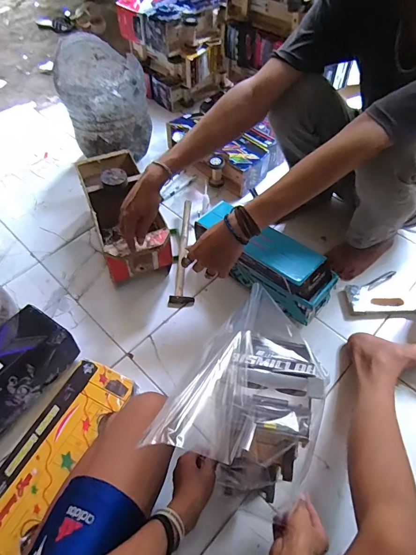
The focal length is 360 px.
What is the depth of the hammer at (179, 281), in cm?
100.6
